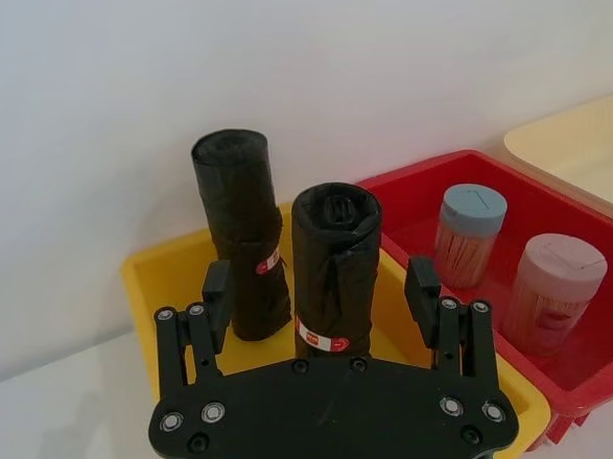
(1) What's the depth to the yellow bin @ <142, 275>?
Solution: The camera is 317 mm from the yellow bin @ <142, 275>.
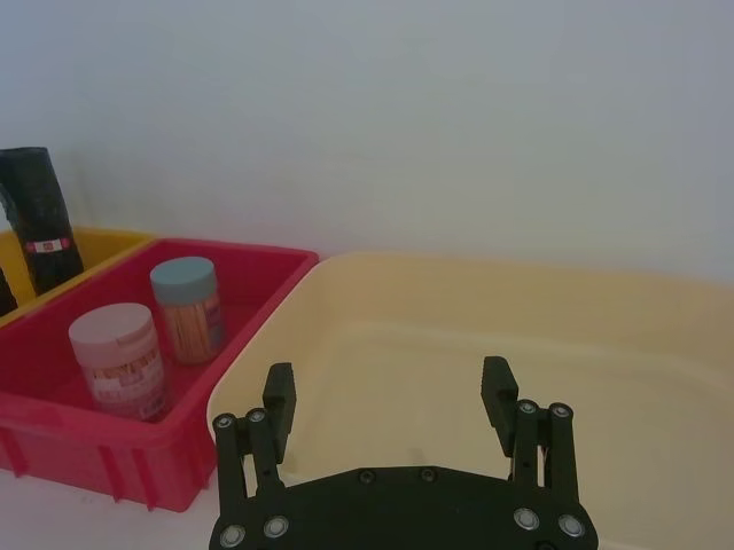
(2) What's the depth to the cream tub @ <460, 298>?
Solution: The camera is 389 mm from the cream tub @ <460, 298>.
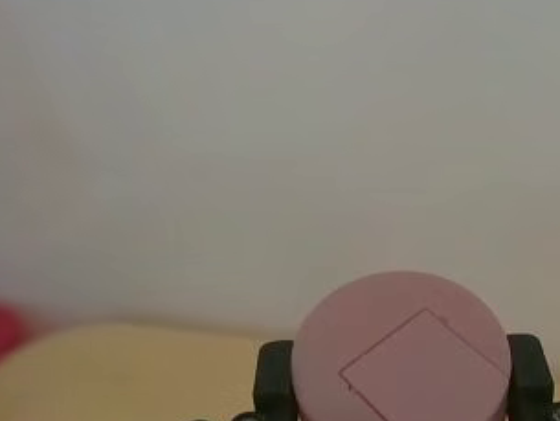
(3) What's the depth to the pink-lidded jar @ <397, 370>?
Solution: The camera is 158 mm from the pink-lidded jar @ <397, 370>.
